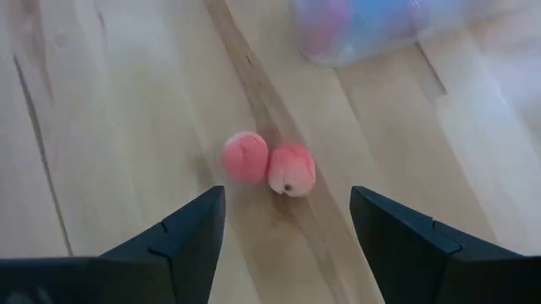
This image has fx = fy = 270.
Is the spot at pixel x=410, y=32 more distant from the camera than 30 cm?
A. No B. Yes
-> A.
